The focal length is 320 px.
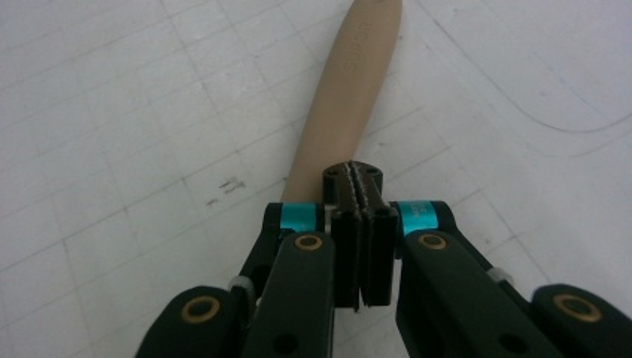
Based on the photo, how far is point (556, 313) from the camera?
5.2 cm

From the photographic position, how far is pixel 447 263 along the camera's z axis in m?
0.062

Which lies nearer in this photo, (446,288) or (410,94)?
(446,288)

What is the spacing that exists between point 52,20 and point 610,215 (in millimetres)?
243

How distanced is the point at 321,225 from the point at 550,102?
10.8 centimetres

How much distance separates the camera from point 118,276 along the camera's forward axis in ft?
0.365

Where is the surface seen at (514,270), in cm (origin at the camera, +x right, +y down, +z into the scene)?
(6.5, 3.0, 10.5)

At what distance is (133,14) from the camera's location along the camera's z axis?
0.149 m

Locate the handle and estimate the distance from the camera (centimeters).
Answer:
[351,96], 10.1 centimeters

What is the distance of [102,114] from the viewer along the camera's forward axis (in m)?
0.132

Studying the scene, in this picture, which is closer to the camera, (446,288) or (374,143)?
(446,288)

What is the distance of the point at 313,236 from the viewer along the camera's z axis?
72 mm

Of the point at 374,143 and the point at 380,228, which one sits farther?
the point at 374,143

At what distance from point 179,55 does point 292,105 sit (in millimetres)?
57

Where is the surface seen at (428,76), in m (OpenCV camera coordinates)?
(0.046, -0.042, 0.131)

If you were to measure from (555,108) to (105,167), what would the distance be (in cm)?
17.5

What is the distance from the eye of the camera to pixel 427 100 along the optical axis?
0.417ft

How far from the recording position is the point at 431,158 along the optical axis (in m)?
0.119
